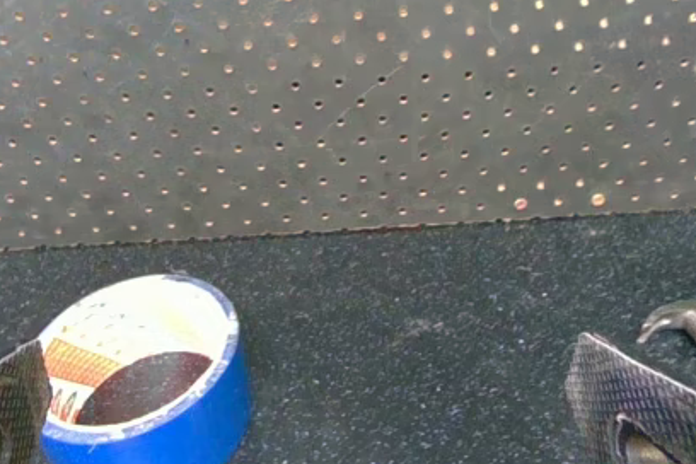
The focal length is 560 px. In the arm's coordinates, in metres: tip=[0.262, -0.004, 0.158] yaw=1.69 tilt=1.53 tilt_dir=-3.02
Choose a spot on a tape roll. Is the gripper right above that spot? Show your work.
Tape roll: pixel (144, 347)
Where the gripper would land: below the picture
Offset right in the picture ≈ -0.095 m
Offset up in the picture ≈ 0.128 m
Picture right, in the arm's axes = (cos(yaw), sin(yaw)) = (cos(1.69), sin(1.69)) = (-0.119, 0.993)
Picture up, in the arm's axes = (-sin(yaw), cos(yaw)) = (-0.993, -0.119)
Move = offset right * picture right + offset up * picture up = -0.095 * (-0.119, 0.993) + 0.128 * (-0.993, -0.119) = (-0.116, -0.110) m
Target = tip + move = (0.262, -0.004) + (-0.116, -0.110) = (0.146, -0.114) m
Length of the move = sqrt((-0.116)^2 + (-0.110)^2) = 0.160 m
Lined up (within 0.02 m)? 0.160 >= 0.02, so no
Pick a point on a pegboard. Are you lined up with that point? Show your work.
Pegboard: pixel (113, 57)
Where the gripper would land: below the picture
Offset right in the picture ≈ -0.121 m
Offset up in the picture ≈ 0.245 m
Picture right, in the arm's axes = (cos(yaw), sin(yaw)) = (cos(1.69), sin(1.69)) = (-0.119, 0.993)
Picture up, in the arm's axes = (-sin(yaw), cos(yaw)) = (-0.993, -0.119)
Move = offset right * picture right + offset up * picture up = -0.121 * (-0.119, 0.993) + 0.245 * (-0.993, -0.119) = (-0.229, -0.149) m
Target = tip + move = (0.262, -0.004) + (-0.229, -0.149) = (0.033, -0.153) m
Length of the move = sqrt((-0.229)^2 + (-0.149)^2) = 0.273 m
Lined up (within 0.02 m)? 0.273 >= 0.02, so no
